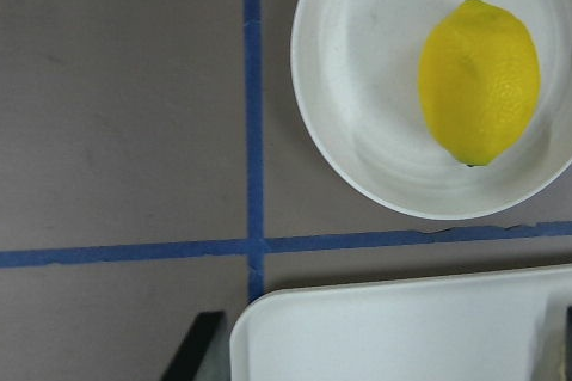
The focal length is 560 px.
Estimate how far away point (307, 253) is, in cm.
35.1
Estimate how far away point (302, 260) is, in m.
0.351
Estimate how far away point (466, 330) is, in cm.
37.6
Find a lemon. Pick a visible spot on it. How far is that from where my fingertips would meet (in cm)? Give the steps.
Where the fingertips would meet: pixel (393, 321), depth ≈ 16.0 cm
Lemon: pixel (478, 62), depth ≈ 28.2 cm
Ahead = object depth - fingertip depth = 28.2 - 16.0 = 12.2 cm
Right of the fingertips ≈ 5.2 cm
Down from the fingertips ≈ -8.8 cm
Total distance = √(ahead² + right² + down²) = √(12.2² + 5.2² + (-8.8)²) = 15.9 cm
